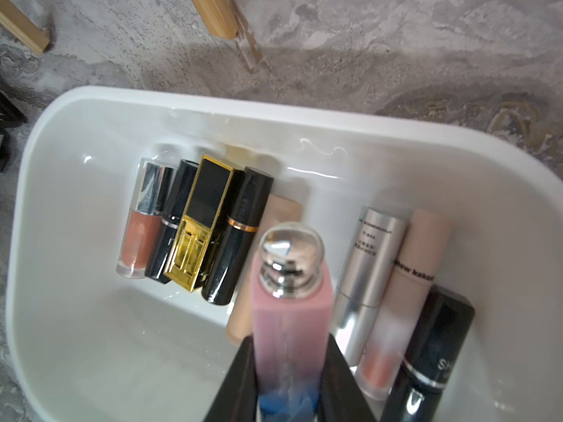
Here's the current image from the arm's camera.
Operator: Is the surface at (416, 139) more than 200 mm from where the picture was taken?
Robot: no
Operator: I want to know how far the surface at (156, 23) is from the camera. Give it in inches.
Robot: Depth: 7.5 in.
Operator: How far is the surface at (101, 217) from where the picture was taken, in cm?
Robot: Around 17.7 cm.
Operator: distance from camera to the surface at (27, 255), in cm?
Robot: Close to 14.9 cm.
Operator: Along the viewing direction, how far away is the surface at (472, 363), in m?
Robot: Roughly 0.122 m.
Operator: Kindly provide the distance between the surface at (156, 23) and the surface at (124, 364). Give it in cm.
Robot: Looks like 22.3 cm.
